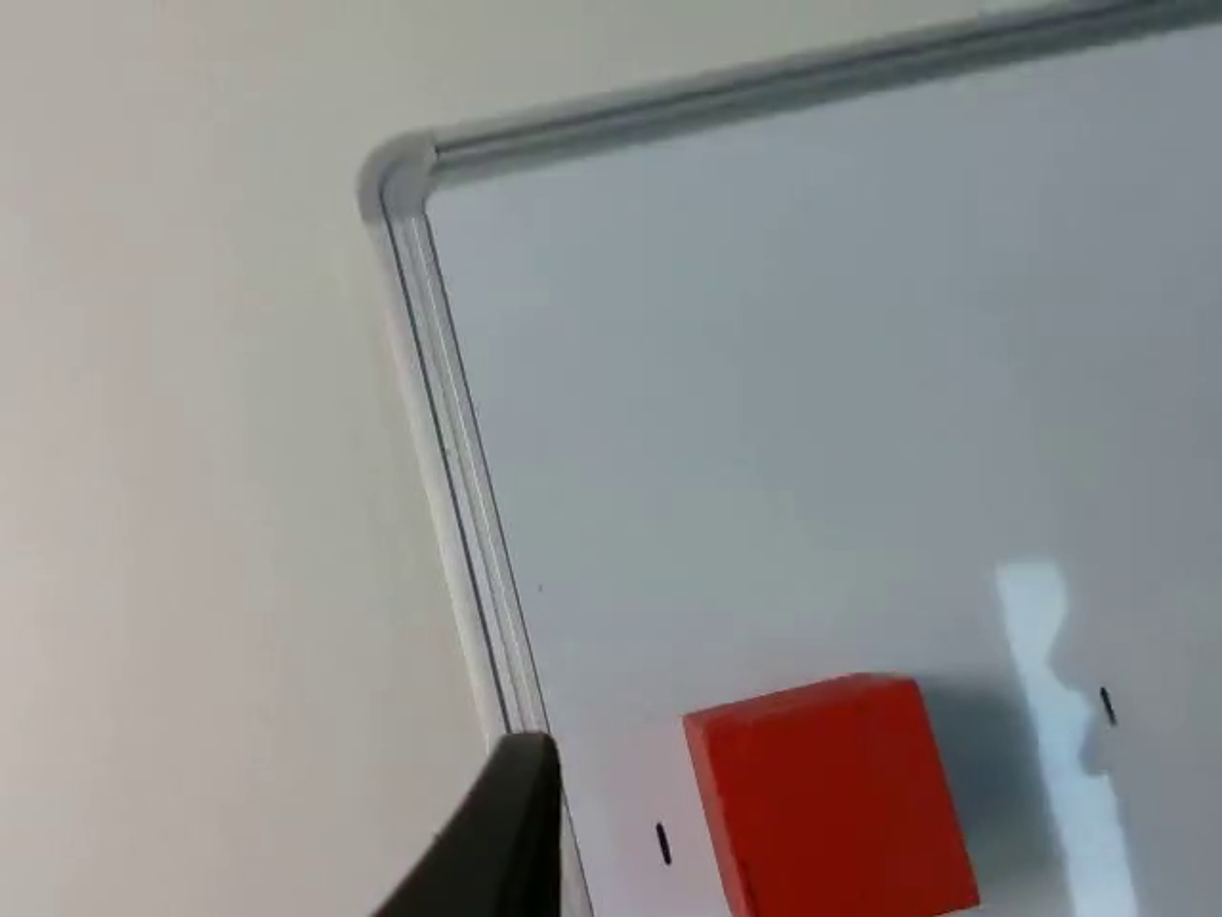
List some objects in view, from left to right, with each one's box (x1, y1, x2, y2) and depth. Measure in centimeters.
1. whiteboard: [399, 25, 1222, 917], 33.9 cm
2. red cube: [684, 674, 980, 917], 25.9 cm

